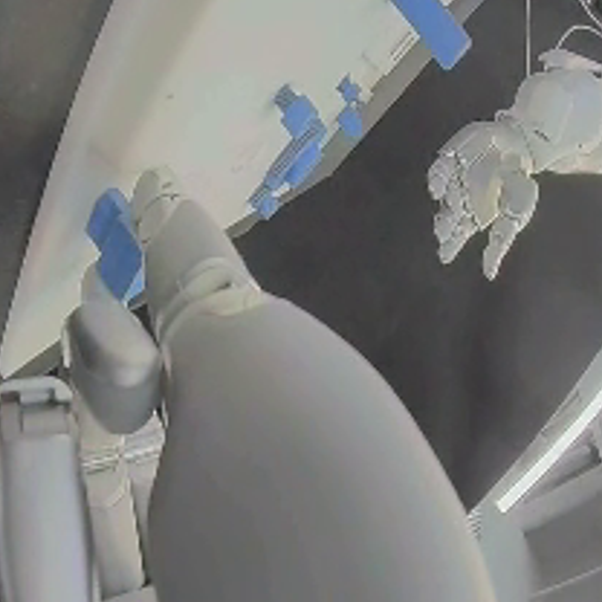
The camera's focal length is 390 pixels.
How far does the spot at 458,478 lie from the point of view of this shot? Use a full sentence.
Along the camera's viewing axis, the spot at 458,478 is 50.9 in out.
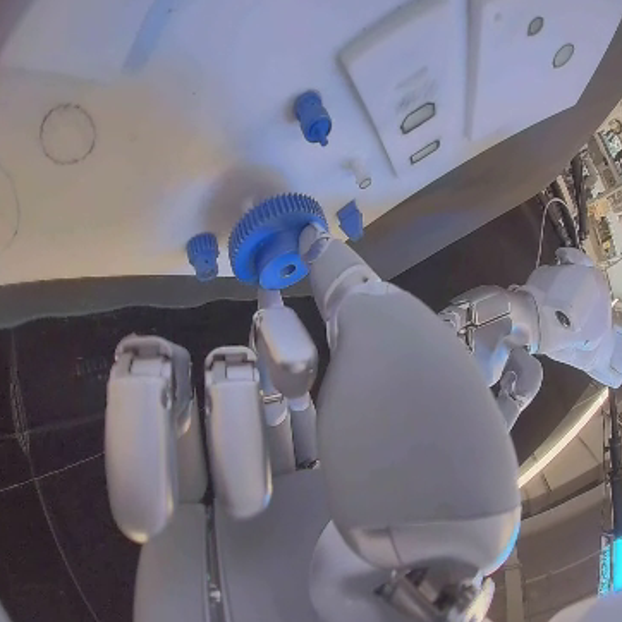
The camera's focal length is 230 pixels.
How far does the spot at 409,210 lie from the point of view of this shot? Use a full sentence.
Along the camera's viewing axis, the spot at 409,210 is 10.1 in out.
